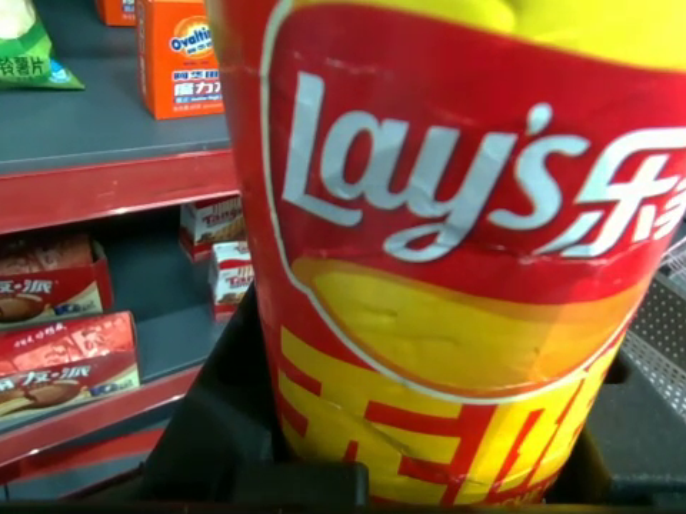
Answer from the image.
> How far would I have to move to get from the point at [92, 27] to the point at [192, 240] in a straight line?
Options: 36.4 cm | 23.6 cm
36.4 cm
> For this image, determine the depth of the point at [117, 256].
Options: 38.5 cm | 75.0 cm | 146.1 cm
75.0 cm
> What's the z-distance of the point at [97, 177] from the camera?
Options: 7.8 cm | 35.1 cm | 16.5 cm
35.1 cm
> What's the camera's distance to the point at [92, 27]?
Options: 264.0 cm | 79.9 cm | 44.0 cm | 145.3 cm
44.0 cm
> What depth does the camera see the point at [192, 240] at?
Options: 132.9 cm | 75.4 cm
75.4 cm
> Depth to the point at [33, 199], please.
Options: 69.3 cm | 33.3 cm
33.3 cm
